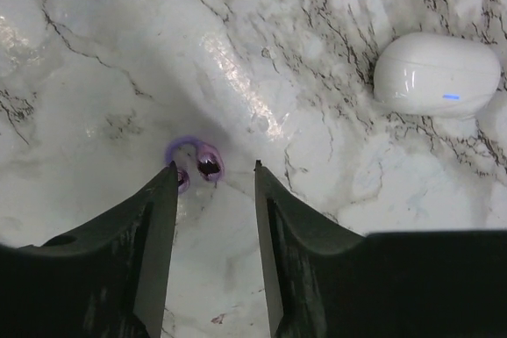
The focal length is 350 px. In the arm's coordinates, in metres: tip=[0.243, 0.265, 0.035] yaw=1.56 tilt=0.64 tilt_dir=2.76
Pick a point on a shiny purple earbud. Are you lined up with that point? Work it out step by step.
Shiny purple earbud: pixel (208, 160)
Where the gripper would land if it went straight down: (208, 161)
Offset right in the image ~ 0.000 m
Offset up in the image ~ 0.000 m
Image right, in the arm's axes = (cos(yaw), sin(yaw)) = (cos(1.56), sin(1.56)) = (0.011, 1.000)
Image up, in the arm's axes = (-sin(yaw), cos(yaw)) = (-1.000, 0.011)
Move = offset right * image right + offset up * image up = 0.000 * (0.011, 1.000) + 0.000 * (-1.000, 0.011) = (0.000, 0.000) m
Goal = tip + move = (0.243, 0.265) + (0.000, 0.000) = (0.243, 0.265) m
Distance to move = sqrt(0.000**2 + 0.000**2) = 0.000 m
Lined up (within 0.02 m)? 0.000 < 0.02, so yes
